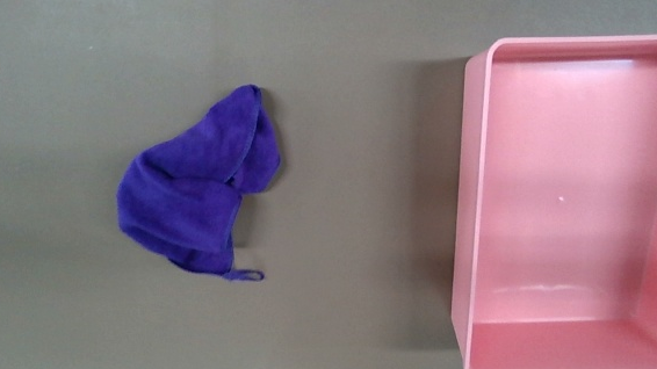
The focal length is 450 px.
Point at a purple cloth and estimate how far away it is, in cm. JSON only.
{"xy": [182, 188], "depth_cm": 43.4}
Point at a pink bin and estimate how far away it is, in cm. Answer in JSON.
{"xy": [579, 246], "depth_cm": 50.7}
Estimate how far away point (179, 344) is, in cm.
55.7
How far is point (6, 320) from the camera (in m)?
0.550
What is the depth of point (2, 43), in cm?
44.8
